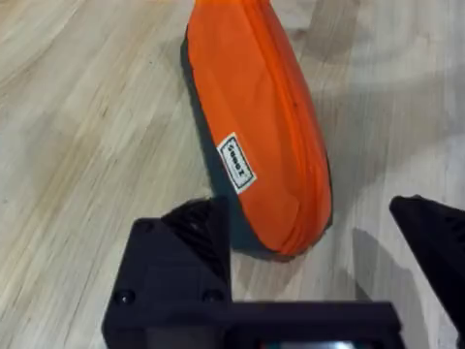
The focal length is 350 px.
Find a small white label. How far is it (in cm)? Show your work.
Pixel: (241, 174)
Edge pixels: (224, 139), (247, 187)
Span in pixels = sqrt((247 - 224)**2 + (187 - 139)**2) = 53 px
Actual span ~ 3.5 cm
Depth = focal length * actual span / span in pixels = 350 * 3.5 / 53 = 23.1 cm
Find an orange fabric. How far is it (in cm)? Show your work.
Pixel: (248, 77)
Edge pixels: (213, 138), (311, 105)
Span in pixels = sqrt((311 - 213)**2 + (138 - 105)**2) = 103 px
Actual span ~ 6.8 cm
Depth = focal length * actual span / span in pixels = 350 * 6.8 / 103 = 23.1 cm
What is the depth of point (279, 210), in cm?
20.6
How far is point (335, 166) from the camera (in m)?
0.286
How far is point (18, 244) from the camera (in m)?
0.245
